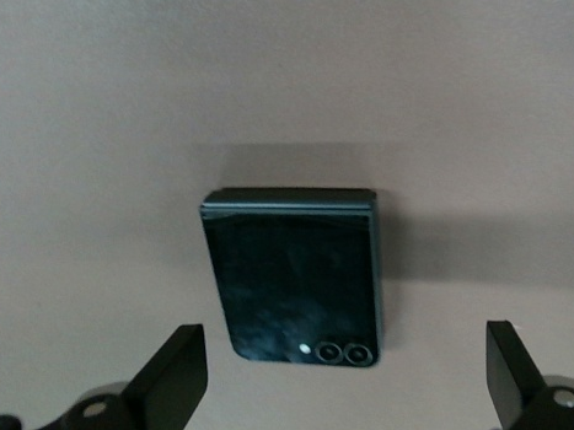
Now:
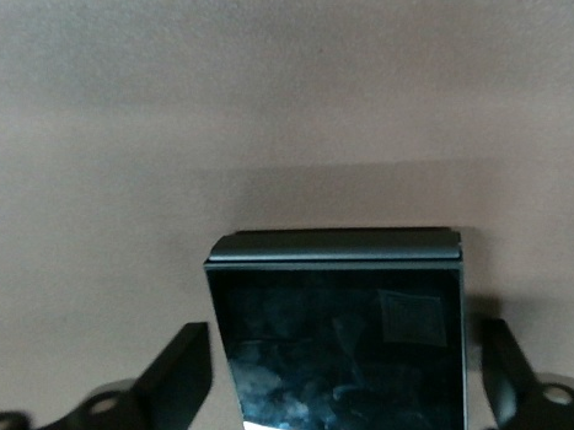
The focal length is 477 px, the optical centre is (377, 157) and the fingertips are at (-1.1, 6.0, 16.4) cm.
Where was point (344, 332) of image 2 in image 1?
[294, 258]
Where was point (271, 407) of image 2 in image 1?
[244, 311]
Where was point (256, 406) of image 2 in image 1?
[234, 310]
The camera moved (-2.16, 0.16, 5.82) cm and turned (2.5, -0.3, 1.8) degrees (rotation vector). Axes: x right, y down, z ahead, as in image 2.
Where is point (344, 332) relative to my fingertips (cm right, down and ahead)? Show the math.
Same point in image 1: (294, 258)
Lens distortion: small
With the camera's turn undone = (294, 258) rotated by (-2.5, 0.3, -1.8) degrees = (299, 282)
Disparity in y = 282 - 332 = -50 px
Pixels from centre = 282 - 157 = 125 px
Depth = (focal length * move down - pixels from centre * move ahead) / disparity = (477 * 0.16 - 125 * 5.82) / (-50) = (76.32 - 727.5) / (-50) = -651.18 / (-50) = 13.0 cm
Right of the camera = (x - centre x) * depth / focal length = (344 - 377) * 13.0 / 477 = -0.9 cm
Down from the camera = (y - centre y) * depth / focal length = (332 - 157) * 13.0 / 477 = 4.8 cm
Offset = (right, down, depth) - fingertips = (-0.9, 4.8, 13.0) - (-1.1, 6.0, 16.4) = (0.2, -1.2, -3.4) cm
Between the fingers? maybe
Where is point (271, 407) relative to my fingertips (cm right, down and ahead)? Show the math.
Same point in image 1: (244, 311)
Lens distortion: small
With the camera's turn undone = (244, 311) rotated by (-2.5, 0.3, -1.8) degrees = (250, 338)
Disparity in y = 338 - 407 = -69 px
Pixels from centre = 338 - 157 = 181 px
Depth = (focal length * move down - pixels from centre * move ahead) / disparity = (477 * 0.16 - 181 * 5.82) / (-69) = (76.32 - 1053.42) / (-69) = -977.1 / (-69) = 14.2 cm
Right of the camera = (x - centre x) * depth / focal length = (271 - 377) * 14.2 / 477 = -3.2 cm
Down from the camera = (y - centre y) * depth / focal length = (407 - 157) * 14.2 / 477 = 7.4 cm
Offset = (right, down, depth) - fingertips = (-3.2, 7.4, 14.2) - (-1.1, 6.0, 16.4) = (-2.1, 1.4, -2.2) cm
Between the fingers? maybe
